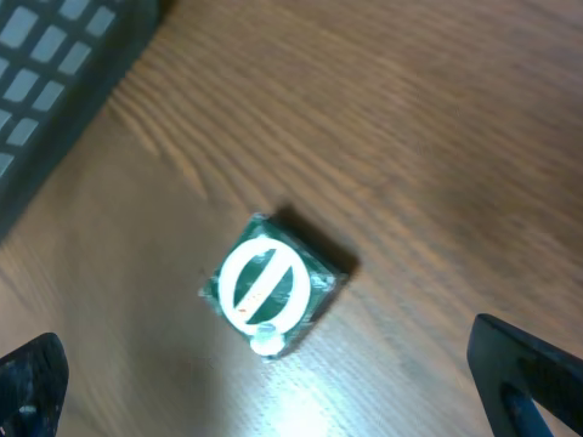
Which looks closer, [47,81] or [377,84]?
[377,84]

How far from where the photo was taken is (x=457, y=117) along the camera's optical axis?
0.22 meters

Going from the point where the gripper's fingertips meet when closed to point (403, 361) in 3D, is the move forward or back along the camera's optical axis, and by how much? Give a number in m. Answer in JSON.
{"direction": "forward", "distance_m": 0.117}

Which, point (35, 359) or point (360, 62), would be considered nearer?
point (35, 359)

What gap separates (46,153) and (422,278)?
311 mm

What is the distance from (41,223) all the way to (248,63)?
23.4cm

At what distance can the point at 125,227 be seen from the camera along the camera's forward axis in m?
0.30

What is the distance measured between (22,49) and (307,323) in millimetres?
255

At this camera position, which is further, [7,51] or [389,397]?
[7,51]

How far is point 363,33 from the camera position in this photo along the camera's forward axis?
0.25 metres

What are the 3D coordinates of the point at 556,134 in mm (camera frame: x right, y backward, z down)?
(130, -203, -41)

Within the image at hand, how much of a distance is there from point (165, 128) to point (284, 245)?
14.9 centimetres

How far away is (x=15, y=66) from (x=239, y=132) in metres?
0.16

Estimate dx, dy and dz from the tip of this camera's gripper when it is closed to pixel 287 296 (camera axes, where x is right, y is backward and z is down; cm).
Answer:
(0.6, -12.1, 0.8)

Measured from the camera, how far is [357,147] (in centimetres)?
23.9

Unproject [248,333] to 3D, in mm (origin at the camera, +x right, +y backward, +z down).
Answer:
(-25, -220, 64)

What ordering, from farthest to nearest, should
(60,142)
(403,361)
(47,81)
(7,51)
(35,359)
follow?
(60,142) → (47,81) → (7,51) → (403,361) → (35,359)

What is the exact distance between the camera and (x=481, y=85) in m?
0.22

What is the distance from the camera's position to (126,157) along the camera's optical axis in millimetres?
309

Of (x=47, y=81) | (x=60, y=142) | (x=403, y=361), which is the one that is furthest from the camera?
(x=60, y=142)

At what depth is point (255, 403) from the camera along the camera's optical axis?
23.8 centimetres

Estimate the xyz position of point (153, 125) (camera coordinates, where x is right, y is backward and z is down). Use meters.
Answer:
(-0.110, -0.304, -0.074)

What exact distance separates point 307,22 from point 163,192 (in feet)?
0.52

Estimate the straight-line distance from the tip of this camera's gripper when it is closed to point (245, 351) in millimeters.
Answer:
160

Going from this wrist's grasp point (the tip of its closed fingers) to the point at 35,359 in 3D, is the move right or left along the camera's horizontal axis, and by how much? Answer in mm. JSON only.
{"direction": "left", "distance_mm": 45}

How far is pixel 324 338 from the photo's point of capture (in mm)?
229

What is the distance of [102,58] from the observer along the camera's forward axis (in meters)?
0.30
